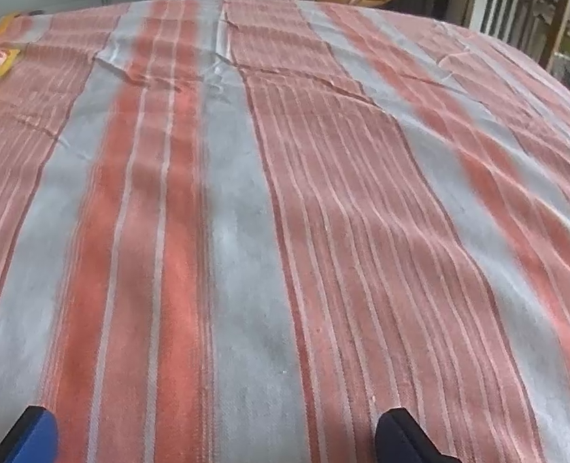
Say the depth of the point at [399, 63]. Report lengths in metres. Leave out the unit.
0.326
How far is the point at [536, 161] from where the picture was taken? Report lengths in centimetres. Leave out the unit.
24.3
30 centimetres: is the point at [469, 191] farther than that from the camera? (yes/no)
no
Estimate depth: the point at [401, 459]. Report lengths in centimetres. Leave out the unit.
9.0
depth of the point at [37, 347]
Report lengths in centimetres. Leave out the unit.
11.4
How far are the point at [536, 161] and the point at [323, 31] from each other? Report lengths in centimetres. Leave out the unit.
22.1
